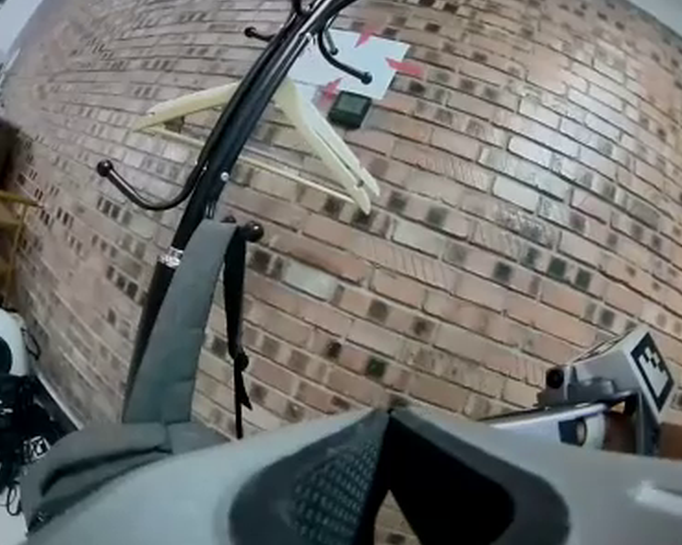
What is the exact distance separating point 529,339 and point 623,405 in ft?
1.40

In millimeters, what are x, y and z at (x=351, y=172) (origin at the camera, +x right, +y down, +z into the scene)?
(14, -168, 451)

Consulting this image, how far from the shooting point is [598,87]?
49.5 centimetres

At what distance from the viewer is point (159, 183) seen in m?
0.76

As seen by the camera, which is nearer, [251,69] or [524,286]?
[251,69]

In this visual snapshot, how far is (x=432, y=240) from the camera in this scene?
573 mm

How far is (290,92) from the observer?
399mm

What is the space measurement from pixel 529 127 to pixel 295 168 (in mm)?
584

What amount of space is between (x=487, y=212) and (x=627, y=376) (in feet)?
1.58

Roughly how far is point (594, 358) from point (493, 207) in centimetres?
46.4

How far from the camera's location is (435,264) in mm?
568

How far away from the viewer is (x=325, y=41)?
0.37m

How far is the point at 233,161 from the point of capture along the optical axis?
0.35 metres

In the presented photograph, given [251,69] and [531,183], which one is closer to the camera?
[251,69]

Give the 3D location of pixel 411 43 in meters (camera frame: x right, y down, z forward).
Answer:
(0.169, -0.635, 0.624)

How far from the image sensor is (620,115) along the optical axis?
0.48m

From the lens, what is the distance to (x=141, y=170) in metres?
0.79

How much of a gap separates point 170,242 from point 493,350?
858 mm

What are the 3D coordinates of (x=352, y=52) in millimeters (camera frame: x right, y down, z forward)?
(12, -605, 655)

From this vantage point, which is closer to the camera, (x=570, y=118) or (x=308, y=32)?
(x=308, y=32)

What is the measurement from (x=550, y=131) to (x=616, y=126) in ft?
0.77
